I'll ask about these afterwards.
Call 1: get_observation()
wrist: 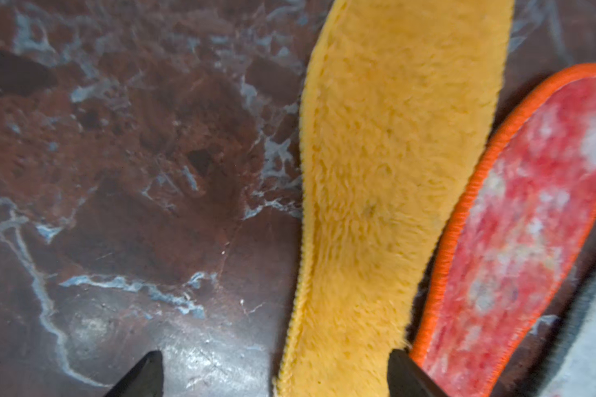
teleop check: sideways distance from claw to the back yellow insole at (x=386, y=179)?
Right by 4.4 cm.
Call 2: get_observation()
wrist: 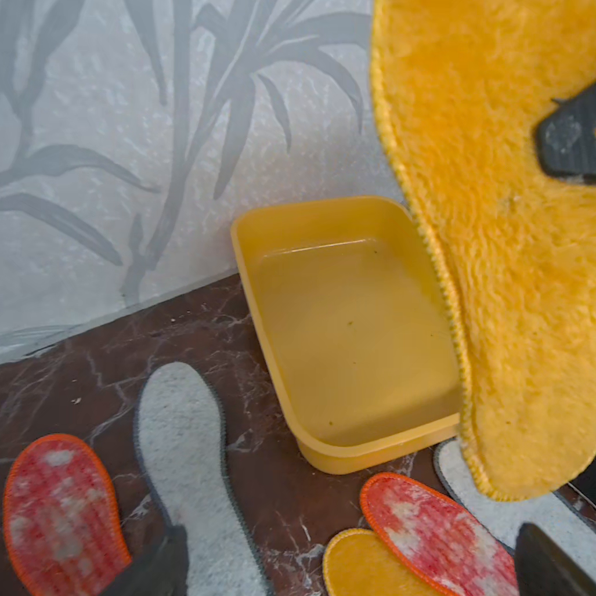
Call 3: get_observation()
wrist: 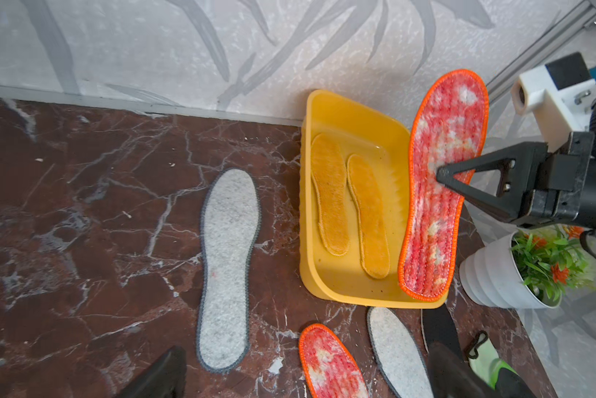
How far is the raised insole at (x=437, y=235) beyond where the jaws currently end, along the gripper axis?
16.7 cm.
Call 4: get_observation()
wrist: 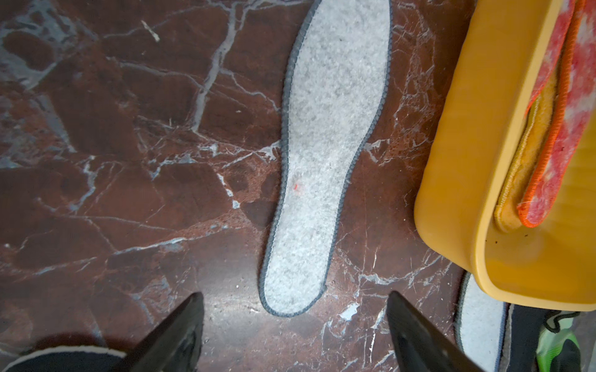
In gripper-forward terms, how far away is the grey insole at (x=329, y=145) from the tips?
9.7 cm.
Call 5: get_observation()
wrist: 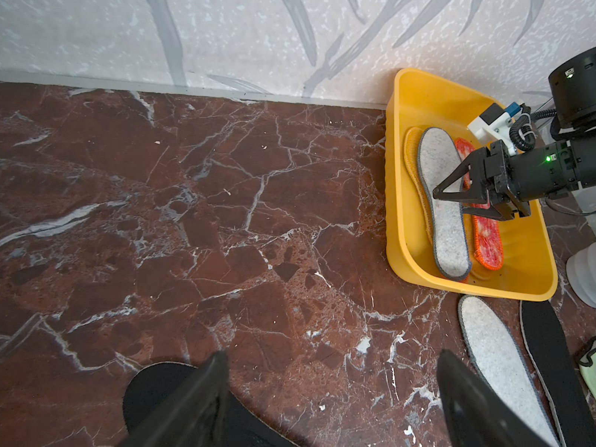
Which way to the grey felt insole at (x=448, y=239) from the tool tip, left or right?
Right.
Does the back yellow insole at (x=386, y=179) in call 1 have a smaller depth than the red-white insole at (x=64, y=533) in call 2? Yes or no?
Yes.
